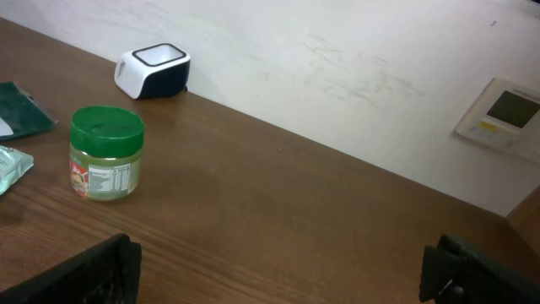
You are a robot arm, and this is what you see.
If you flipped this picture across its vertical axis, on which side of the green packet at 25,121 would the jar be: left or right?
Left
Would pushing the green packet at 25,121 toward the gripper mean moving it rightward in the camera's view?
Yes
Which side edge of the image, left or right, would the jar reach first if pushed sideways along the shortest route out?
Left
